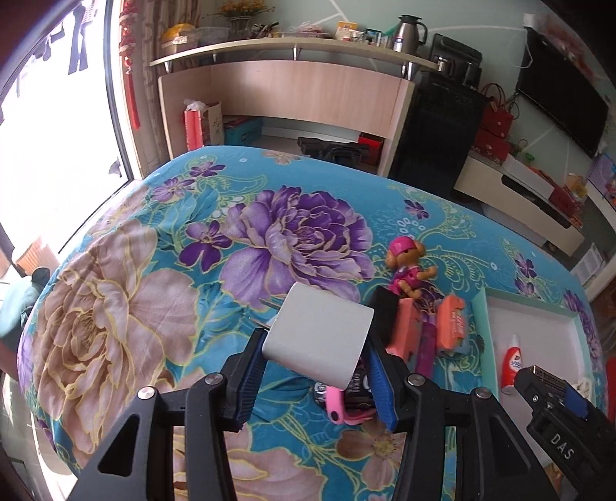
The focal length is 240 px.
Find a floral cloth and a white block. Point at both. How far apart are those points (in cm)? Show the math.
Floral cloth: at (161, 289), depth ~ 21.3 cm
White block: at (317, 334), depth ~ 10.2 cm
Difference in the image plane ~ 16.2 cm
Depth difference = 21.3 - 10.2 = 11.1 cm
Straight-line distance = sqrt(difference in the image plane**2 + depth difference**2) = sqrt(16.2**2 + 11.1**2) = 19.6 cm
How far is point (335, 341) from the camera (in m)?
0.101
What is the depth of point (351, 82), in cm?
97.6
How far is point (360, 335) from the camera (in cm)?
10.3
